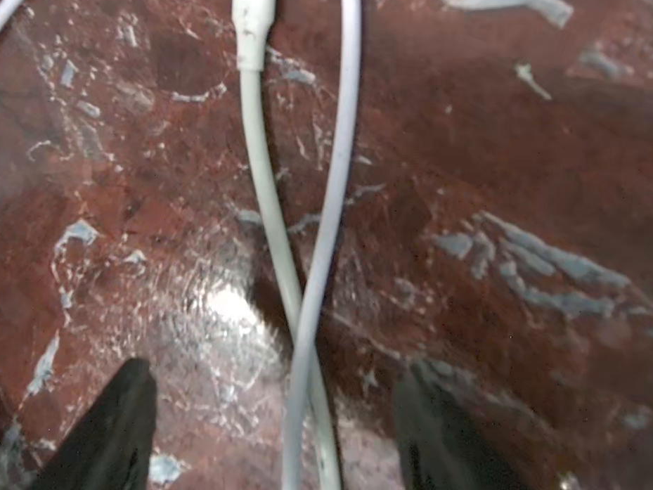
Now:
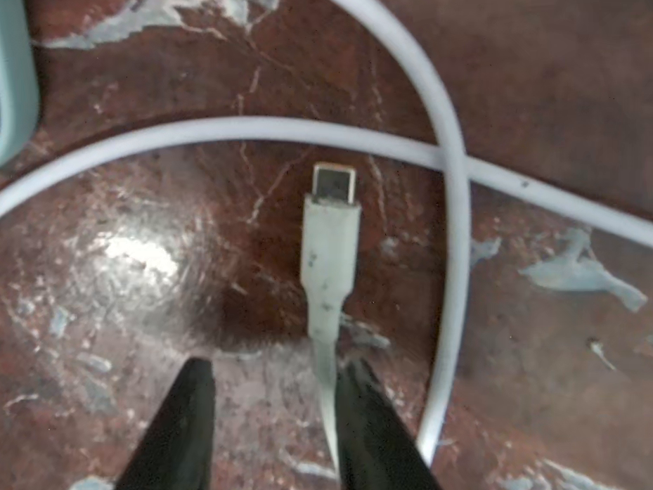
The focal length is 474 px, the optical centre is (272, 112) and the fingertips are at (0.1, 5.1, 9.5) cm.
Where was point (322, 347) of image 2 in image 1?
[246, 75]
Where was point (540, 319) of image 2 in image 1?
[458, 43]
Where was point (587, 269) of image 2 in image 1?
out of view
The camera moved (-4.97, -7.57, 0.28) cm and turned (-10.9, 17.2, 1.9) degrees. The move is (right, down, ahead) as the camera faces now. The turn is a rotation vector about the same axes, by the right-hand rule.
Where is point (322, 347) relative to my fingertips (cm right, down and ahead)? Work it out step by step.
In image 1: (246, 75)
Lens distortion: small
With the camera's turn undone = (246, 75) rotated by (10.9, -17.2, -1.9) degrees = (89, -21)
Parallax in y = -21 − 347 = -368 px
Pixels from centre = -21 − 112 = -133 px
Depth = (focal length × move down − pixels from centre × move ahead) ÷ parallax = (474 × (-7.57) − (-133) × 0.28) ÷ (-368) = (-3588.18 − (-37.24)) ÷ (-368) = -3550.94 ÷ (-368) = 9.6 cm
Right of the camera ≈ 1.0 cm
Down from the camera ≈ 4.5 cm
Offset = (right, down, depth) − fingertips = (1.0, 4.5, 9.6) − (0.1, 5.1, 9.5) = (0.9, -0.6, 0.1) cm
Between the fingers? yes
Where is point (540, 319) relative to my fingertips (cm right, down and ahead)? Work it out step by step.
In image 1: (458, 43)
Lens distortion: small
With the camera's turn undone = (458, 43) rotated by (10.9, -17.2, -1.9) degrees = (308, -49)
Parallax in y = -49 − 319 = -368 px
Pixels from centre = -49 − 112 = -161 px
Depth = (focal length × move down − pixels from centre × move ahead) ÷ parallax = (474 × (-7.57) − (-161) × 0.28) ÷ (-368) = (-3588.18 − (-45.08)) ÷ (-368) = -3543.1 ÷ (-368) = 9.6 cm
Right of the camera ≈ 5.4 cm
Down from the camera ≈ 3.9 cm
Offset = (right, down, depth) − fingertips = (5.4, 3.9, 9.6) − (0.1, 5.1, 9.5) = (5.3, -1.2, 0.1) cm
Between the fingers? no
